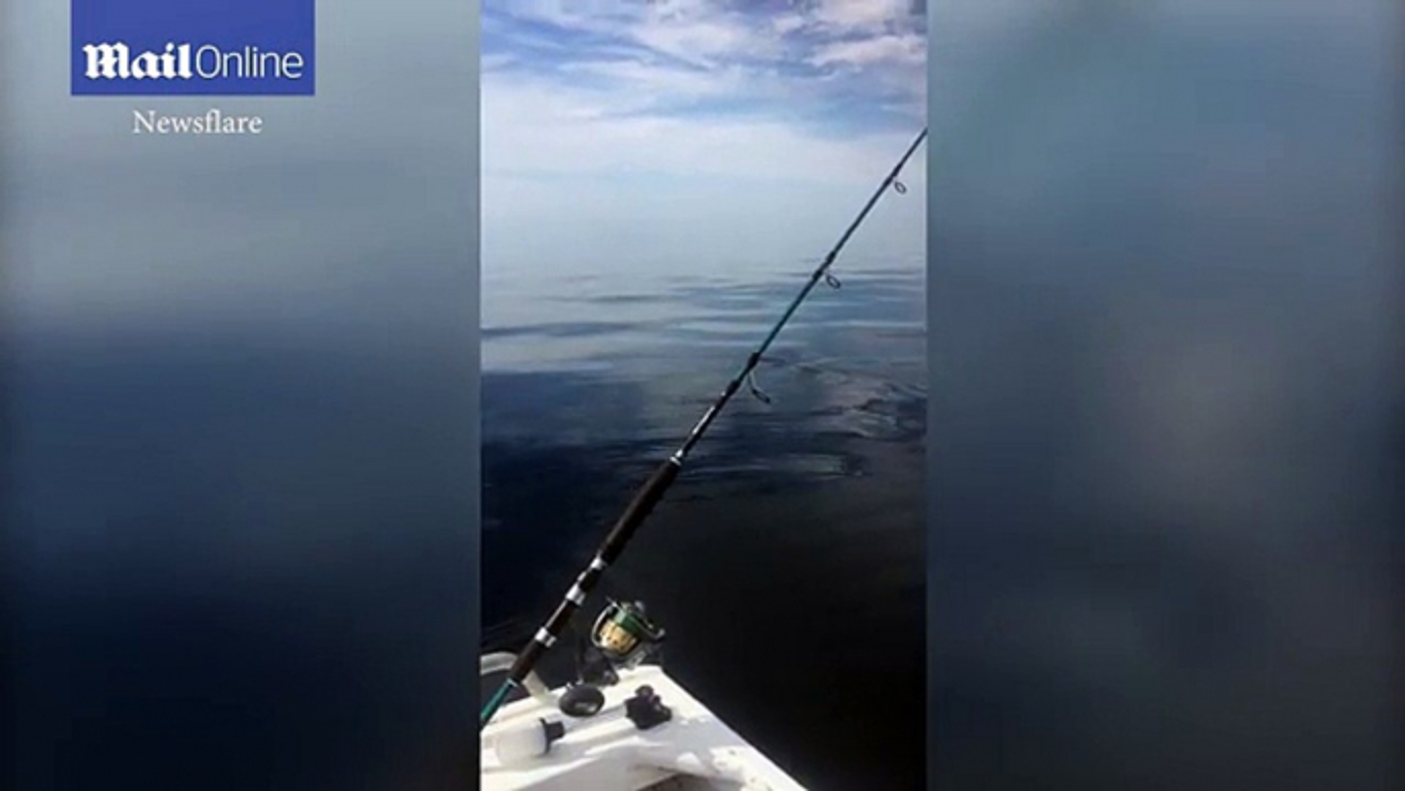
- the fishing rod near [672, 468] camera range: 8.7 feet.
